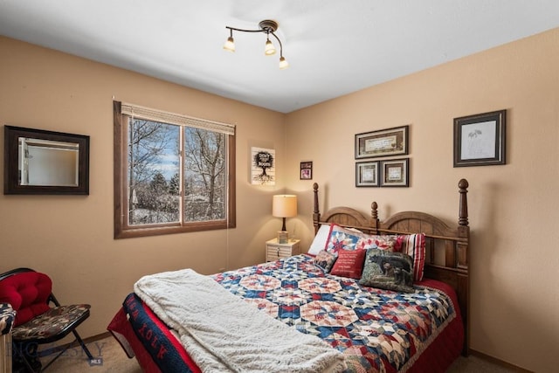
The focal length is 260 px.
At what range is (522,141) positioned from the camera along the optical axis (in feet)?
6.76

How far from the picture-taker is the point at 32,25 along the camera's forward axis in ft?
6.39

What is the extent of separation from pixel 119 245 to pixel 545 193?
12.0ft

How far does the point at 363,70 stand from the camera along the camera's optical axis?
8.66ft

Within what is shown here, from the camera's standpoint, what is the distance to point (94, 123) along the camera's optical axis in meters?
2.47

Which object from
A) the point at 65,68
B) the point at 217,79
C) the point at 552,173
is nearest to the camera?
the point at 552,173

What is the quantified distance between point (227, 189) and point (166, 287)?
1.72 metres

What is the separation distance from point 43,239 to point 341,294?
250cm

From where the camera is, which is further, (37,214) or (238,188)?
(238,188)

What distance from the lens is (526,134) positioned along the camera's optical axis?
204 cm

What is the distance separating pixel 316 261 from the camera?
270 centimetres

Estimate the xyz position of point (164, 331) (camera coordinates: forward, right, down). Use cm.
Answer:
(147, -64, 81)

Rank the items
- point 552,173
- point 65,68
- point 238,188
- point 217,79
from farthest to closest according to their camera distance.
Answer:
point 238,188 > point 217,79 > point 65,68 > point 552,173

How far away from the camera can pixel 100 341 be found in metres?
2.45

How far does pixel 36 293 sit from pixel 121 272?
0.68 metres

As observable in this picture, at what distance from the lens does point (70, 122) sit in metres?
2.35

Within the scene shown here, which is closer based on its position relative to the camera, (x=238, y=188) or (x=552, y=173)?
(x=552, y=173)

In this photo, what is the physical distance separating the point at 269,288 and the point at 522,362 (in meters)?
2.05

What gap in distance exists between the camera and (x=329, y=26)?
1.95 metres

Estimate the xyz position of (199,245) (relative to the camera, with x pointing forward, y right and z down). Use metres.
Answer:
(3.17, -0.96, 0.72)

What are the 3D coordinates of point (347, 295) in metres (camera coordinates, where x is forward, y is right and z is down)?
(1.96, 0.50, 0.81)

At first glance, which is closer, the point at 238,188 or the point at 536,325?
the point at 536,325

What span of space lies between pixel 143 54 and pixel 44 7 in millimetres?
705
